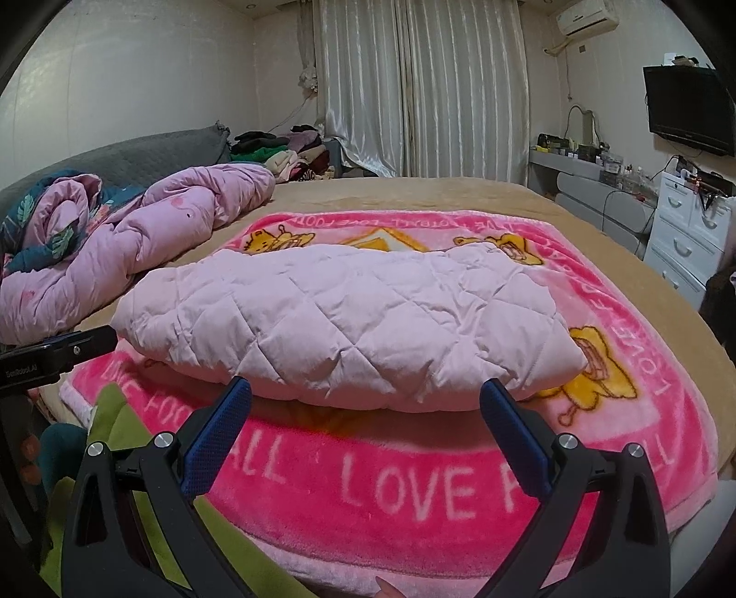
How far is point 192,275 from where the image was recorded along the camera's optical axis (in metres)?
0.390

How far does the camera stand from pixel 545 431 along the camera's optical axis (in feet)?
0.240

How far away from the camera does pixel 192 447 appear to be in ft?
0.222

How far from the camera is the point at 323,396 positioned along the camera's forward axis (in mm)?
248

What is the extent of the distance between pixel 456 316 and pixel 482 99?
2957mm

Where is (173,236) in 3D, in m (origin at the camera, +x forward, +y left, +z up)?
(0.763, 0.639, 0.219)

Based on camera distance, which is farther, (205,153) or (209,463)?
(205,153)

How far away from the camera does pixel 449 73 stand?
2012mm

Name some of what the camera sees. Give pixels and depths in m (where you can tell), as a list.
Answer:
- crumpled pink duvet (115, 249)
- pale pink quilted garment (350, 327): 0.257 m

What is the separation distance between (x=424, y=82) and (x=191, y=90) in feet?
7.028

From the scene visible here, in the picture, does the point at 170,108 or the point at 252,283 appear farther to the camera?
the point at 170,108

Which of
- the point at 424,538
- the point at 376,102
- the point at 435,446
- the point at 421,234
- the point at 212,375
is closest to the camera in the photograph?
the point at 424,538

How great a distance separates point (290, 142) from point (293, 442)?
247.2 centimetres

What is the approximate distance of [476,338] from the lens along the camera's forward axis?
0.790 ft

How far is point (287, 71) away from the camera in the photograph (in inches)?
86.95

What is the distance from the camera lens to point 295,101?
2396 millimetres

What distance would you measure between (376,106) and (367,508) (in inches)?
117.10

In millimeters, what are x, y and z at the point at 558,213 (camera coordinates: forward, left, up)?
(935, -799, 370)
